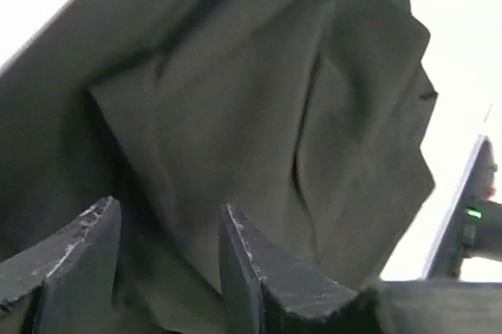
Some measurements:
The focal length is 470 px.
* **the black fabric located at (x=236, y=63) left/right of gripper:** right
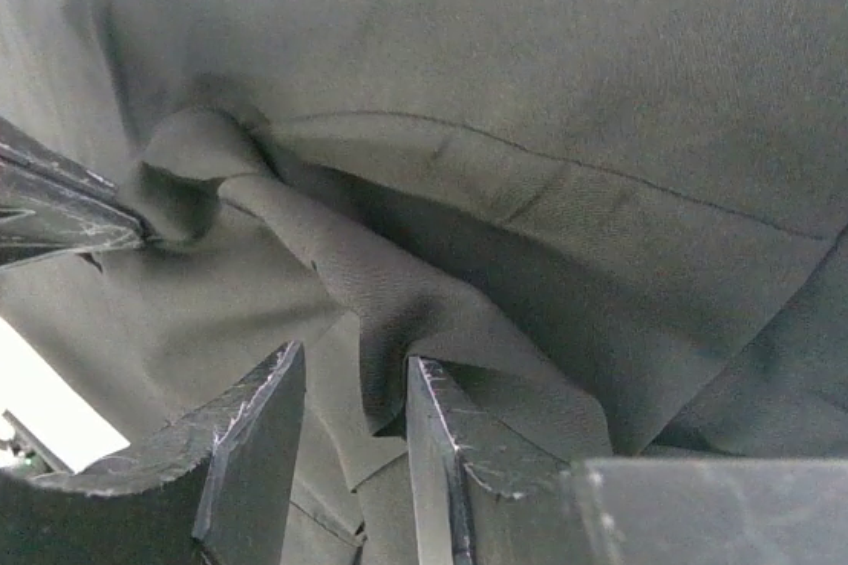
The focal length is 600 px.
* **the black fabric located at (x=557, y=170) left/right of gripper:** right
